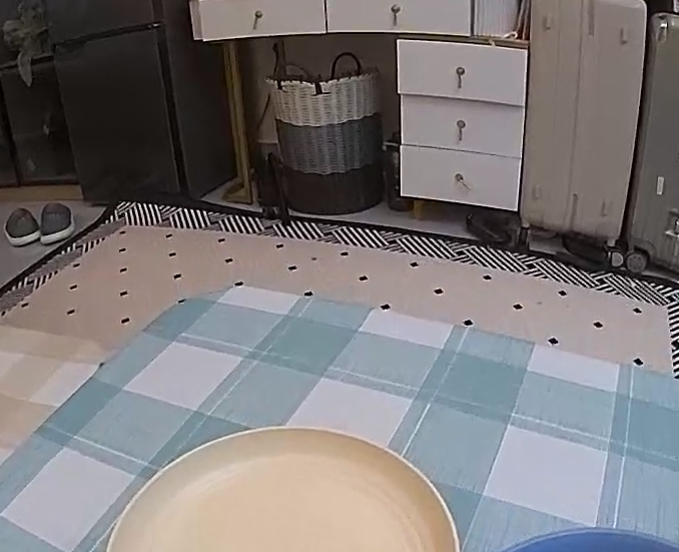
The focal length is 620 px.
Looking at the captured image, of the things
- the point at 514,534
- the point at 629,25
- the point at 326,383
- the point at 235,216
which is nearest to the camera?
the point at 514,534

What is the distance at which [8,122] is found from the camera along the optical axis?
257.2 cm

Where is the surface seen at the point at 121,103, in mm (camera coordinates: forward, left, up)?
(2171, 799, 690)

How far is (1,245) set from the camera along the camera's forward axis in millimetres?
2220

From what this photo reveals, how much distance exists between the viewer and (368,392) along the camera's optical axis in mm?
504

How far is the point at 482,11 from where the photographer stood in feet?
5.441

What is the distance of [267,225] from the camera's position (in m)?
2.071

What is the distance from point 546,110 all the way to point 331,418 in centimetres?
149.1

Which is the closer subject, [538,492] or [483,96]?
[538,492]

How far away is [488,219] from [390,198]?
0.371 m

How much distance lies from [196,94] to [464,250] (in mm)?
1120

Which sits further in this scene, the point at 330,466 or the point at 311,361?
the point at 311,361

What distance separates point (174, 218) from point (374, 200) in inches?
28.04

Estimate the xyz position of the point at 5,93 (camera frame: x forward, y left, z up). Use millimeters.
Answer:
(2502, 1516, 952)

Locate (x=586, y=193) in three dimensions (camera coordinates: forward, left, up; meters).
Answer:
(1.750, -0.732, 0.280)

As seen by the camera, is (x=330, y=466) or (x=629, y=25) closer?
(x=330, y=466)

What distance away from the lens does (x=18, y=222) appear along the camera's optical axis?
2218 millimetres

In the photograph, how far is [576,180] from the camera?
1.746 meters

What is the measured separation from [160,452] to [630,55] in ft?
5.326

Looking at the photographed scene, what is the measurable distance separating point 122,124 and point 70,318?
35.79 inches

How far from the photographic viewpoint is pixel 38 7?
2.230 metres

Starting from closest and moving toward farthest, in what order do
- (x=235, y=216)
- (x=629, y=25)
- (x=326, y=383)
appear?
1. (x=326, y=383)
2. (x=629, y=25)
3. (x=235, y=216)

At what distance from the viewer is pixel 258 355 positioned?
55.8cm
